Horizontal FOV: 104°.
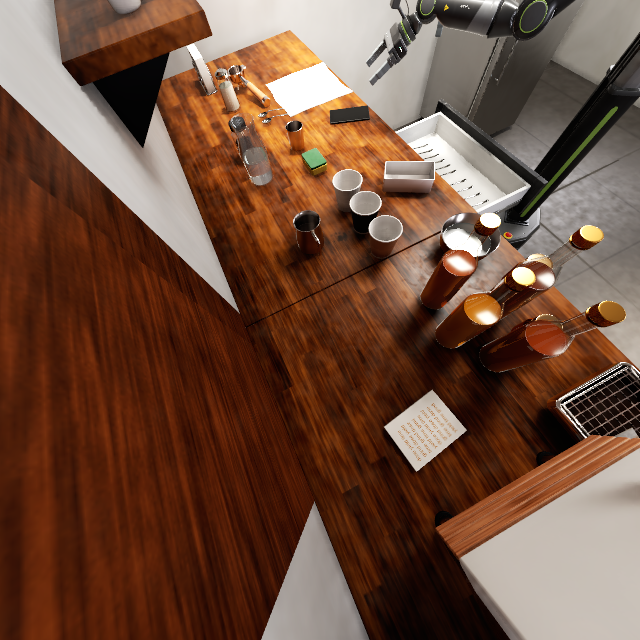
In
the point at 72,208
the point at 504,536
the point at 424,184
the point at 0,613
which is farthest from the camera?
the point at 424,184

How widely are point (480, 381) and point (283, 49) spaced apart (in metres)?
1.798

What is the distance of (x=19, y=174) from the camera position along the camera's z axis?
0.202 metres

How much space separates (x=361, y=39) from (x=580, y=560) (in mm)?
2513

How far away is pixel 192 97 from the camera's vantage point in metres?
1.206

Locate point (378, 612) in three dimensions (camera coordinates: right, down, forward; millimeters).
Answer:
(114, 568, 478)

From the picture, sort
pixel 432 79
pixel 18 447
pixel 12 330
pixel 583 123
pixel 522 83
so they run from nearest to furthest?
pixel 18 447 → pixel 12 330 → pixel 583 123 → pixel 522 83 → pixel 432 79

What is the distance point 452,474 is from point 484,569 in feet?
0.844

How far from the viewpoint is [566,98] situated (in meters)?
2.215

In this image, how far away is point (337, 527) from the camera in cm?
53.3

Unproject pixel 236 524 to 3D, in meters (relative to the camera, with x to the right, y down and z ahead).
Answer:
(-0.086, 0.210, 0.252)

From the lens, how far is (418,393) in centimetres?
61.4

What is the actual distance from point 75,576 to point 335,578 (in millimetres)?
505

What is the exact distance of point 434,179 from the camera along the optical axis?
793 millimetres

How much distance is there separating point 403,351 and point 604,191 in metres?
2.444

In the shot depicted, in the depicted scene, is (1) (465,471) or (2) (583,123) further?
(2) (583,123)

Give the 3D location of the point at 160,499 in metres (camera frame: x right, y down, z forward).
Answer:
(-0.118, 0.133, 0.182)

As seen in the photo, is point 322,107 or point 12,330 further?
point 322,107

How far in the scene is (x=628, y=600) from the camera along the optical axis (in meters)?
0.208

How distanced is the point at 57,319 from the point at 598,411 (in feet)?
2.924

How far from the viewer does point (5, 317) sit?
0.143m

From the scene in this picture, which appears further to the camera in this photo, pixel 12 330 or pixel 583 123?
pixel 583 123

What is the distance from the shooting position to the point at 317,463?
581 millimetres
